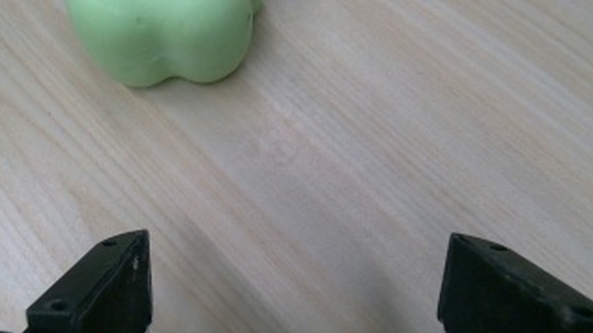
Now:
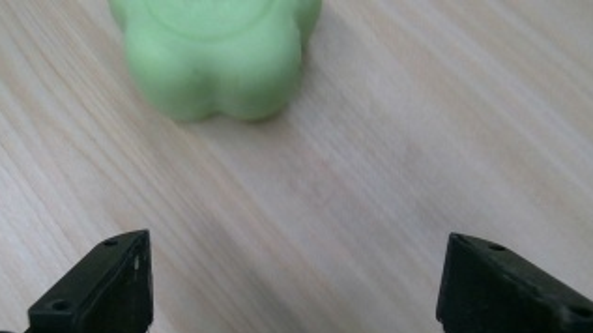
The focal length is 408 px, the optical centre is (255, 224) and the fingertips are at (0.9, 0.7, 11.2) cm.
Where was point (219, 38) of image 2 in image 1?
out of view
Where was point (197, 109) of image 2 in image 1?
[148, 67]
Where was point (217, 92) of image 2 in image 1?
[165, 45]
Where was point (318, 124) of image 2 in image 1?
[279, 84]
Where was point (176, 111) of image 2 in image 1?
[128, 73]
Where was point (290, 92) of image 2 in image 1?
[244, 48]
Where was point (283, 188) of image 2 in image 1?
[245, 148]
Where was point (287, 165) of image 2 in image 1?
[247, 126]
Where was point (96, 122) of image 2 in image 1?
[51, 96]
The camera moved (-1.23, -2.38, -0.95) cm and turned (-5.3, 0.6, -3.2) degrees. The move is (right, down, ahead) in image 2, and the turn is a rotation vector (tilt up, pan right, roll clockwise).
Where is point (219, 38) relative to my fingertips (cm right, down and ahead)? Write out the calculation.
Same point in image 1: out of view, so can't triangulate
Depth ≈ 10.9 cm
Right of the camera = (x − centre x) × depth / focal length = (219 − 255) × 10.9 / 408 = -1.0 cm
Down from the camera = (y − centre y) × depth / focal length = (38 − 224) × 10.9 / 408 = -5.0 cm
From the fingertips = (right, down, depth) − fingertips = (-1.0, -5.0, 10.9) − (0.9, 0.7, 11.2) = (-1.9, -5.7, -0.3) cm
Would the fingertips close on that exact spot? no
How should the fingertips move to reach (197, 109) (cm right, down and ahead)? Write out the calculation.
Same point in image 1: (148, 67)
Lens distortion: small
With the camera's turn undone = (148, 67) rotated by (5.3, -0.6, 3.2) degrees = (149, 15)
Shift in y = 15 − 109 = -94 px
Pixels from centre = 15 − 224 = -209 px
Depth = (focal length × move down − pixels from centre × move ahead) / shift = (408 × (-2.38) − (-209) × (-0.95)) / (-94) = (-971.04 − 198.55) / (-94) = -1169.59 / (-94) = 12.4 cm
Right of the camera = (x − centre x) × depth / focal length = (197 − 255) × 12.4 / 408 = -1.8 cm
Down from the camera = (y − centre y) × depth / focal length = (109 − 224) × 12.4 / 408 = -3.5 cm
From the fingertips = (right, down, depth) − fingertips = (-1.8, -3.5, 12.4) − (0.9, 0.7, 11.2) = (-2.7, -4.2, 1.2) cm
Would the fingertips close on that exact spot? no
